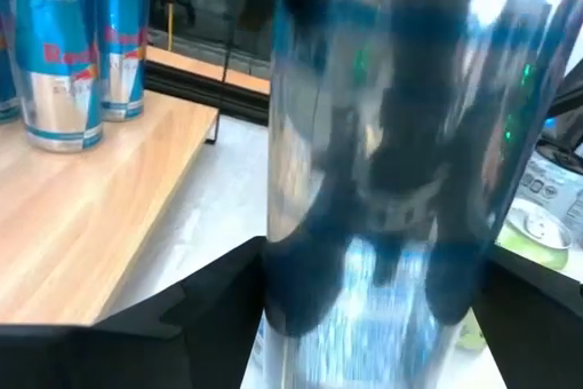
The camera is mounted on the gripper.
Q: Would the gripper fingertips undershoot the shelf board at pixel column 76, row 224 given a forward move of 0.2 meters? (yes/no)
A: no
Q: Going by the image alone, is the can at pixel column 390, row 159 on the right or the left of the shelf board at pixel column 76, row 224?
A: right
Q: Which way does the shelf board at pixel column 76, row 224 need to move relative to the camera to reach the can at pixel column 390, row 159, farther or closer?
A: closer
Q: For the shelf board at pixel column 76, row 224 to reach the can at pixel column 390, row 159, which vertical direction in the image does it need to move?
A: up
